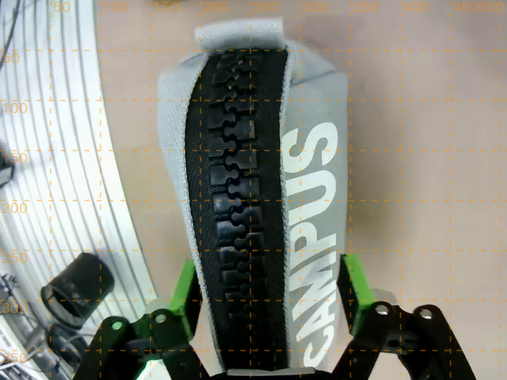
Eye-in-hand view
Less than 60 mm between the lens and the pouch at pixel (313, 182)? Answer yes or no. no
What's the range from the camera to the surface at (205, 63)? 87 mm
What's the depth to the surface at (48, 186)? 365 mm
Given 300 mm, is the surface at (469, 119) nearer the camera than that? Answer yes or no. yes
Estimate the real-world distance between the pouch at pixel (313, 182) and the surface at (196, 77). 69 mm
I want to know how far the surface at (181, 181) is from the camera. 89 mm
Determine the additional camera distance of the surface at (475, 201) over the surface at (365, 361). 79 mm
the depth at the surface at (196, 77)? 86 mm
